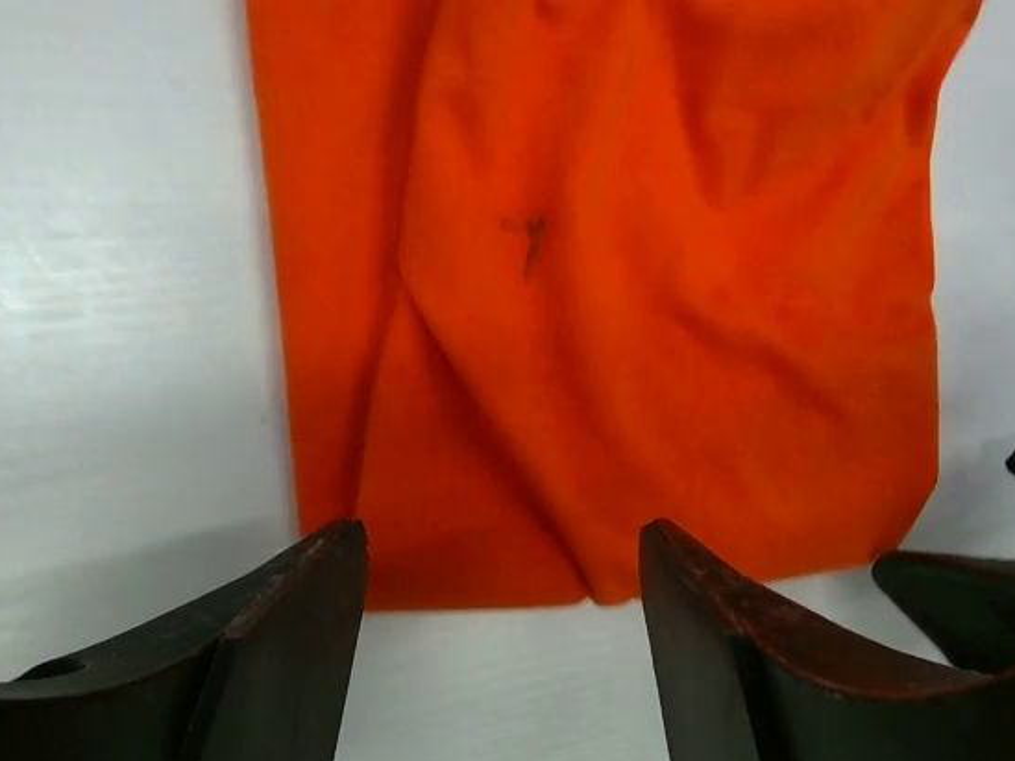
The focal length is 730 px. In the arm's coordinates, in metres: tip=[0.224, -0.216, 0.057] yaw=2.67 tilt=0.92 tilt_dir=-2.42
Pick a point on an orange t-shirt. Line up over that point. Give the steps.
Orange t-shirt: at (607, 244)
Where the gripper would land: (437, 507)
Error right in the image ≈ 0.048 m
Error up in the image ≈ 0.071 m
Image right, in the arm's axes = (cos(yaw), sin(yaw)) = (cos(2.67), sin(2.67)) = (-0.891, 0.454)
Image up, in the arm's axes = (-sin(yaw), cos(yaw)) = (-0.454, -0.891)
Move = error right × image right + error up × image up = 0.048 × (-0.891, 0.454) + 0.071 × (-0.454, -0.891) = (-0.075, -0.041) m
Goal = tip + move = (0.224, -0.216) + (-0.075, -0.041) = (0.149, -0.257) m
Length of the move = √((-0.075)² + (-0.041)²) = 0.085 m
Lined up before moving (within 0.02 m)? 0.085 ≥ 0.02, so no
